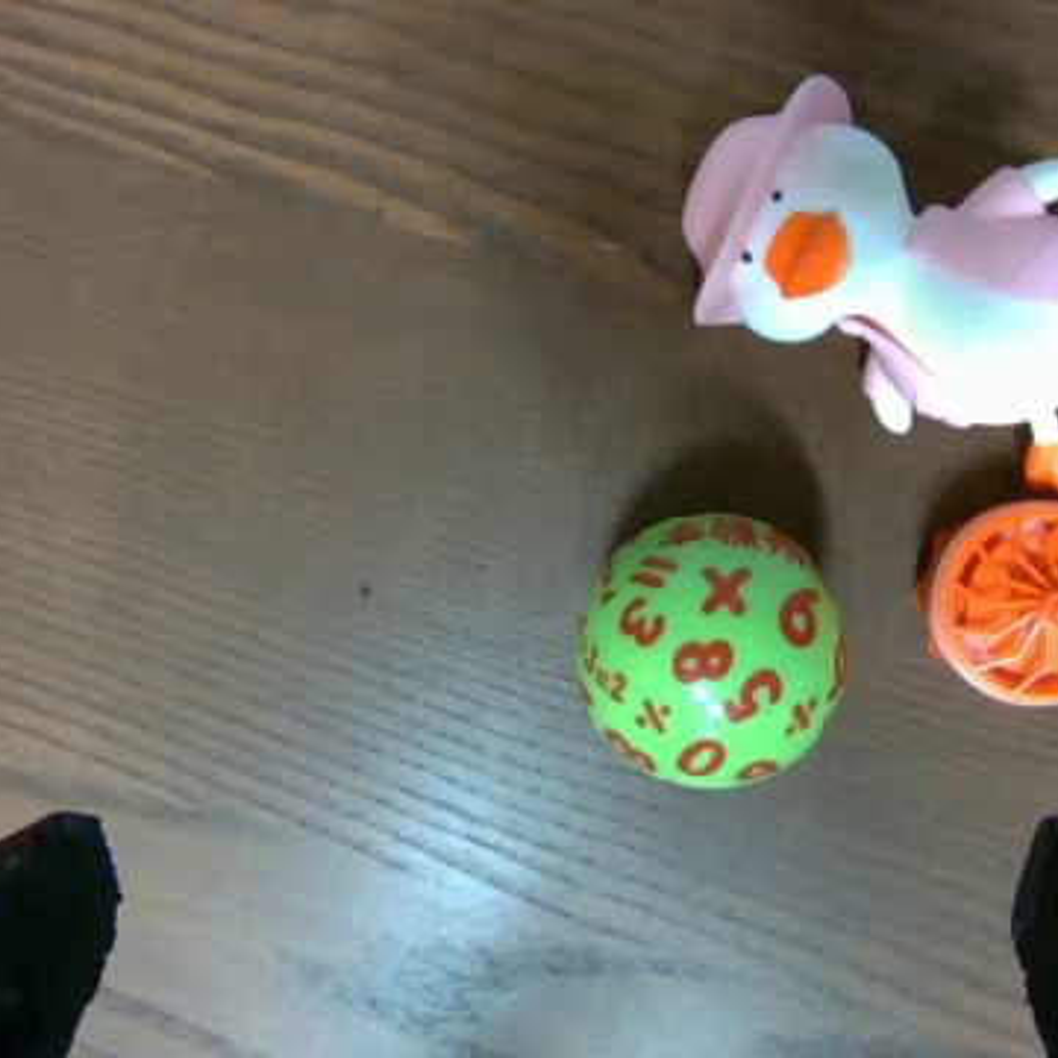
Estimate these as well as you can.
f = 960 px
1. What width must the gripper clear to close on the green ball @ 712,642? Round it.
Roughly 6 cm.
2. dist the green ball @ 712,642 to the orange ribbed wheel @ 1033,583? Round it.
Roughly 9 cm.
